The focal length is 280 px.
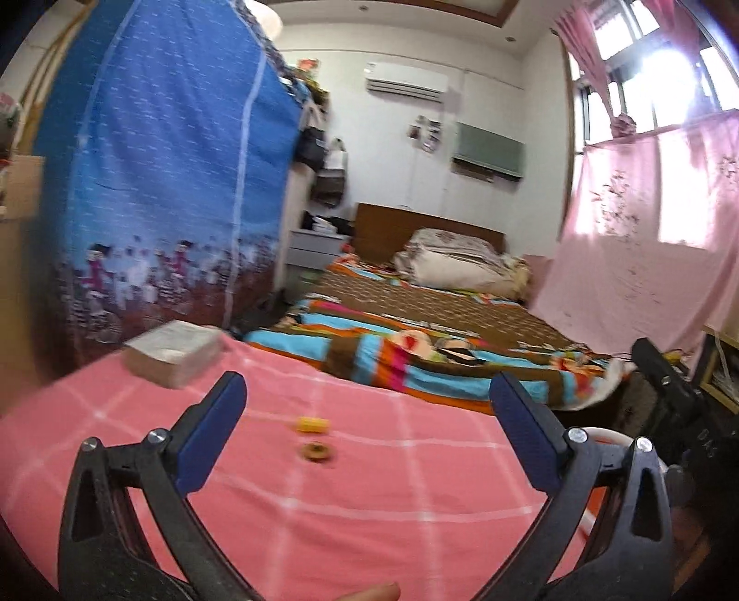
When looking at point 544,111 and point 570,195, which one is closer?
point 570,195

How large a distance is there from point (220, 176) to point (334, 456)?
3.518ft

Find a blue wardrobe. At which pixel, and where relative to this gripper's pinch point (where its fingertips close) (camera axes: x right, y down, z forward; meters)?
(162, 162), offset (-0.594, -0.425, 0.482)

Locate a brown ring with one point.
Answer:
(315,452)

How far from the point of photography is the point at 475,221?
2532 mm

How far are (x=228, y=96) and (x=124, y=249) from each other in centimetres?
71.3

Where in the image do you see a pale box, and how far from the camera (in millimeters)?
(173, 354), 278 millimeters

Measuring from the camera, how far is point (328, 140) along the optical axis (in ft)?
8.021

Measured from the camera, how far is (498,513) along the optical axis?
17.7cm

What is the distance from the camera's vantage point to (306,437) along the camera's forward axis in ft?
0.831

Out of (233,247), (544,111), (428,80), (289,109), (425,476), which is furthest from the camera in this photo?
(428,80)

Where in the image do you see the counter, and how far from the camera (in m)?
(416, 499), 0.191 m

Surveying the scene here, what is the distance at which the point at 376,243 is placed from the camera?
8.150 ft

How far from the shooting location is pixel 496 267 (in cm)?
203.5

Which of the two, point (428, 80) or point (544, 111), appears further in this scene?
point (428, 80)

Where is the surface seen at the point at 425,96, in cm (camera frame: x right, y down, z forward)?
(60.1, -193.5, 223.8)

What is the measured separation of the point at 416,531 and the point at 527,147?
9.869ft

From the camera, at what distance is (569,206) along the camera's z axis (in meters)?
1.546

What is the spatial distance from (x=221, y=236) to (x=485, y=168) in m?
2.413

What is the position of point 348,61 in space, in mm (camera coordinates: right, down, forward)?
(-168, -2446, 2233)

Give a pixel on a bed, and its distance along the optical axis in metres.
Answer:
(439,319), 1.238 metres

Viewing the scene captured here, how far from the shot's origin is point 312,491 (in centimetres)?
18.8
